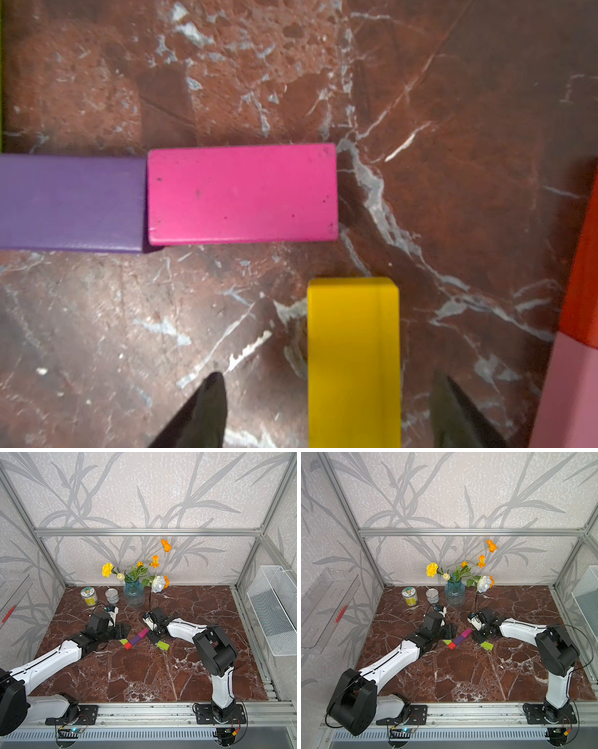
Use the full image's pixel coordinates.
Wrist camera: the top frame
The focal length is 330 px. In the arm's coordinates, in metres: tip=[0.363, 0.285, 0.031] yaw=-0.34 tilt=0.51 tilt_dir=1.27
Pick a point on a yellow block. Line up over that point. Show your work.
Yellow block: at (353, 409)
Going straight down, the gripper lands at: (327, 373)
Offset right in the image ≈ 0.008 m
Offset up in the image ≈ -0.010 m
Image right, in the arm's axes = (cos(yaw), sin(yaw)) = (cos(-0.34), sin(-0.34)) = (0.943, -0.333)
Image up, in the arm's axes = (-sin(yaw), cos(yaw)) = (0.333, 0.943)
Move = offset right * image right + offset up * image up = 0.008 * (0.943, -0.333) + (-0.010) * (0.333, 0.943) = (0.004, -0.012) m
New position = tip + move = (0.363, 0.285) + (0.004, -0.012) = (0.367, 0.273) m
Length of the move = sqrt(0.004^2 + (-0.012)^2) = 0.013 m
Lined up to begin with (within 0.02 m)? 0.013 < 0.02, so yes
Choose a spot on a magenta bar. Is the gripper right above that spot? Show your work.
Magenta bar: at (243, 193)
Going straight down, the gripper lands at: (327, 373)
Offset right in the image ≈ -0.027 m
Offset up in the image ≈ 0.053 m
Image right, in the arm's axes = (cos(yaw), sin(yaw)) = (cos(-0.34), sin(-0.34)) = (0.943, -0.333)
Image up, in the arm's axes = (-sin(yaw), cos(yaw)) = (0.333, 0.943)
Move = offset right * image right + offset up * image up = -0.027 * (0.943, -0.333) + 0.053 * (0.333, 0.943) = (-0.008, 0.059) m
New position = tip + move = (0.363, 0.285) + (-0.008, 0.059) = (0.355, 0.344) m
Length of the move = sqrt((-0.008)^2 + 0.059^2) = 0.060 m
Lined up (within 0.02 m)? 0.060 >= 0.02, so no
